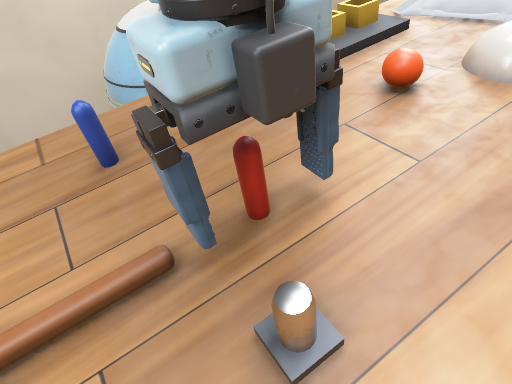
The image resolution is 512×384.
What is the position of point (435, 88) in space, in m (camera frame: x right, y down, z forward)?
(0.202, -0.116, 0.374)

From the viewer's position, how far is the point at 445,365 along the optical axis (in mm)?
171

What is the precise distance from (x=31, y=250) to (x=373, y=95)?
0.375 m

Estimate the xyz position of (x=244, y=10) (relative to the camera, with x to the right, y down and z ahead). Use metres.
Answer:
(-0.005, -0.074, 0.136)

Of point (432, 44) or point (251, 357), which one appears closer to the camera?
point (251, 357)

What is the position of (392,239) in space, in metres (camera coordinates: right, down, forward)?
(0.095, 0.033, 0.232)

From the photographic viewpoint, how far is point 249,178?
0.235 metres

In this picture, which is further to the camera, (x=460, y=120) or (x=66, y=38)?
(x=66, y=38)

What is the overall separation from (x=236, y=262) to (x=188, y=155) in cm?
9.5

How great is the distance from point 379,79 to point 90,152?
0.355m

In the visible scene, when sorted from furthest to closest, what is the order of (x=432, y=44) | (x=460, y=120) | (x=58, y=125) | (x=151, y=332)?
(x=58, y=125)
(x=432, y=44)
(x=460, y=120)
(x=151, y=332)

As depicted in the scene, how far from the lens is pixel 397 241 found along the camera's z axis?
23.1 cm

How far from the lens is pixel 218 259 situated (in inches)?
9.51

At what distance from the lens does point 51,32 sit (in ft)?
4.057

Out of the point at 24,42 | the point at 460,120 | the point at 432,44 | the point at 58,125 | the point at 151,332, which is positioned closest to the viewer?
the point at 151,332

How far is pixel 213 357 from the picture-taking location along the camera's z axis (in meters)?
0.190

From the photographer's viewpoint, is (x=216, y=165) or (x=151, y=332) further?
(x=216, y=165)

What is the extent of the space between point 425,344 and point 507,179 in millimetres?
160

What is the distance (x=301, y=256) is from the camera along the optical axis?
233 millimetres

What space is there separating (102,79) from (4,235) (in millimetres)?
1303

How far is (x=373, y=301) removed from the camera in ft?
0.660

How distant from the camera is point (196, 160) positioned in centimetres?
33.8

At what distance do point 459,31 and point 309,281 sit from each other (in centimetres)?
47.1
